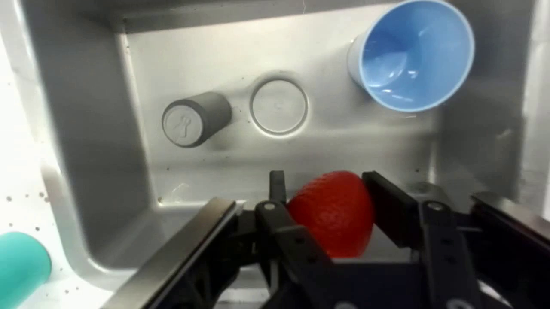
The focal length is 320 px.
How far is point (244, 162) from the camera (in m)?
0.239
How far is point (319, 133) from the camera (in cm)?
22.8
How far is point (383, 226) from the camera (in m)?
0.146
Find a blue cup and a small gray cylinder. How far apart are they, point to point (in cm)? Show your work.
Blue cup: pixel (412, 60), depth ≈ 19.5 cm
Small gray cylinder: pixel (197, 119), depth ≈ 17.5 cm
Offset in the image plane ≈ 13.3 cm
Depth offset = 19.5 - 17.5 = 2.0 cm
Straight-line distance = √(offset in the image plane² + depth offset²) = √(13.3² + 2.0²) = 13.4 cm
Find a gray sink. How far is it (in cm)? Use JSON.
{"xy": [99, 128], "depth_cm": 19.9}
